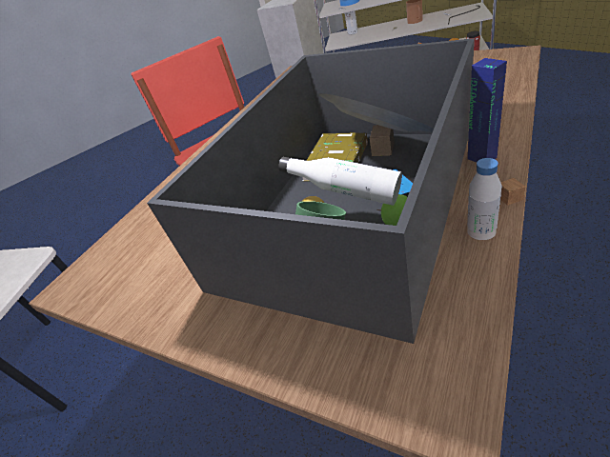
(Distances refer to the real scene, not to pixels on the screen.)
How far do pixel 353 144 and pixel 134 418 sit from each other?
3.936ft

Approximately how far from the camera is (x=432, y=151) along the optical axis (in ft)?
1.717

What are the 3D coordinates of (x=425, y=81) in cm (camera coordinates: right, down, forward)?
(27.7, -33.8, 88.4)

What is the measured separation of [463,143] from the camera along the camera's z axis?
0.842 m

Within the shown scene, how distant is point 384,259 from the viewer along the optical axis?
0.461 m

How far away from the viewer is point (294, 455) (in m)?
1.141

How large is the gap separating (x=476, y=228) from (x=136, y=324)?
0.636 metres

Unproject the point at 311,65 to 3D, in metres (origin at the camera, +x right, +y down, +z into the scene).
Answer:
(0.016, -0.413, 0.973)

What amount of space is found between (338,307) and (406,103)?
1.940 feet

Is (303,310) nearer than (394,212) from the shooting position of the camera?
Yes

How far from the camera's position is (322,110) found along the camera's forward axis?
1050mm

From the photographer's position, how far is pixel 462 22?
2031mm

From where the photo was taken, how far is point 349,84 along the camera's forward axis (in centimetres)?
96.5

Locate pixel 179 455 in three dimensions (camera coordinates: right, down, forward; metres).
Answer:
(-0.397, 0.720, 1.219)

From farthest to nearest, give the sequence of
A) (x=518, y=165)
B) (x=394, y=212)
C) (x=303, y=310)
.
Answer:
(x=518, y=165), (x=394, y=212), (x=303, y=310)

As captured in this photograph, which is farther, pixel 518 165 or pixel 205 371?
pixel 518 165

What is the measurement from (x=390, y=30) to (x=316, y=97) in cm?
148.6

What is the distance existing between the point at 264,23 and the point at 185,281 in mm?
2381

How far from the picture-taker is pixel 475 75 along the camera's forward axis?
73.2cm

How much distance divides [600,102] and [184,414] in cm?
258.6

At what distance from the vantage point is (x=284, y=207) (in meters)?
0.880

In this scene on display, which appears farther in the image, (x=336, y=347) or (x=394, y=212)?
(x=394, y=212)

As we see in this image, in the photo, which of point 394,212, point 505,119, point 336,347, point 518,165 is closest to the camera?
point 336,347
